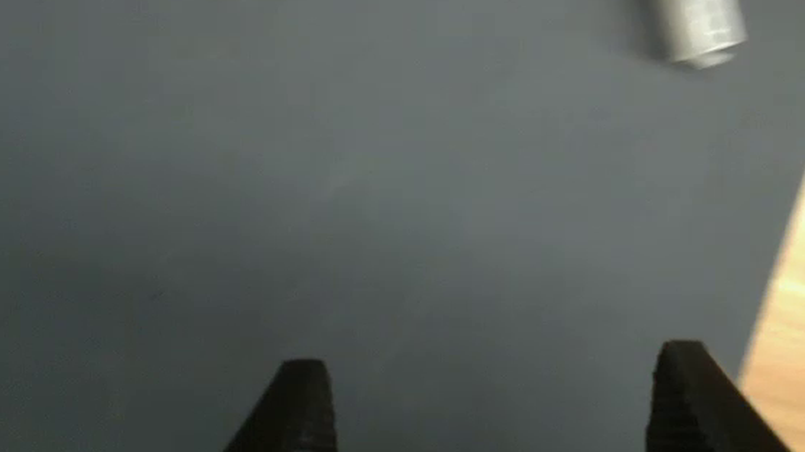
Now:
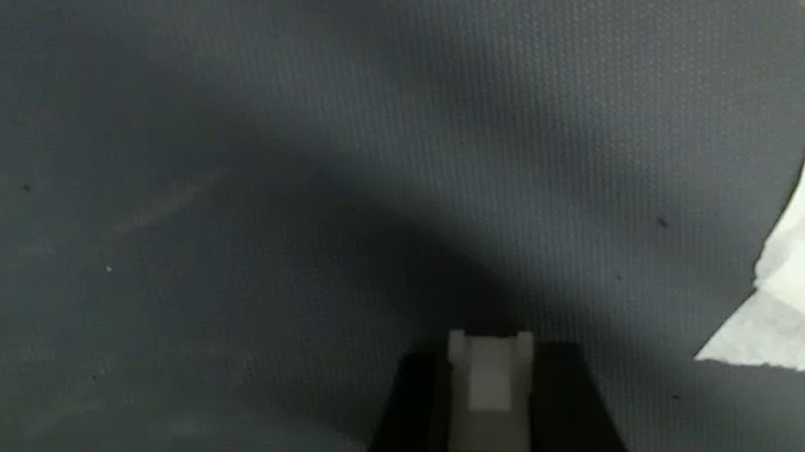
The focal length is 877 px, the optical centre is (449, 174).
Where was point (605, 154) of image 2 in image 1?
out of view
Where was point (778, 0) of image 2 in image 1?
out of view
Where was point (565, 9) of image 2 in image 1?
out of view
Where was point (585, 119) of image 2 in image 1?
out of view
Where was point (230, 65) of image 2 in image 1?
out of view
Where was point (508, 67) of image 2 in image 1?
out of view
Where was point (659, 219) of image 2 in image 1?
out of view
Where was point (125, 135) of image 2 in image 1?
out of view
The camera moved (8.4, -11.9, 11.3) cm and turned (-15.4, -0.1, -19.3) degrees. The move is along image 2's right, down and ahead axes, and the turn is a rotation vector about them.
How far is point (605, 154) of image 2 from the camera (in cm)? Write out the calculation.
Same point in image 1: out of view, so can't triangulate
Depth by eye ≈ 11.6 cm
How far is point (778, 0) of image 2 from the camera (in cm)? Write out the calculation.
Same point in image 1: out of view, so can't triangulate
Depth by eye ≈ 10.9 cm
